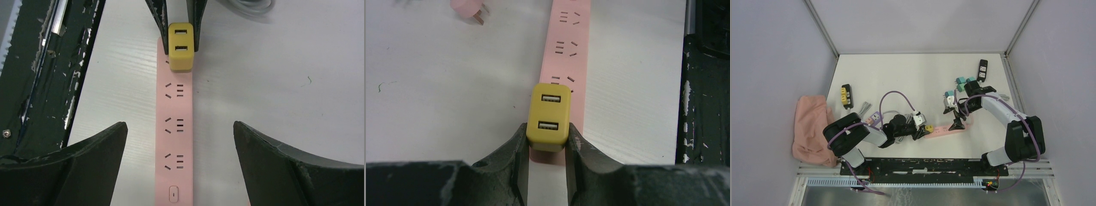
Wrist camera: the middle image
- remaining end effector advance to the strip at (571, 47)? In cm, please.
- 8.3 cm
- The strip at (571, 47): left or right of the hand?
- right
- In 3D, how far are the fingertips from the plug at (548, 116)? In cm, please.
- 3.7 cm
